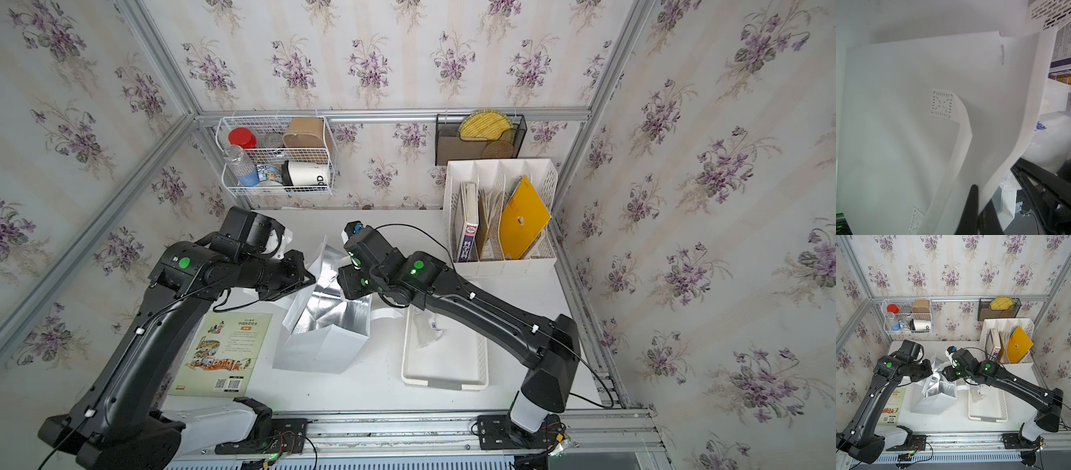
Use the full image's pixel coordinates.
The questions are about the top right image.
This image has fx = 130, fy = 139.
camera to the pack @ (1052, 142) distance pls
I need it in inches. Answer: 4.0
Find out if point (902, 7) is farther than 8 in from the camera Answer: yes
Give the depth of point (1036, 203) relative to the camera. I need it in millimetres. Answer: 114
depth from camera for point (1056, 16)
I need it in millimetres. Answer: 349
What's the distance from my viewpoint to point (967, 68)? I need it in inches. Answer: 3.7
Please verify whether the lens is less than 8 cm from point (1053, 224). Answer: no
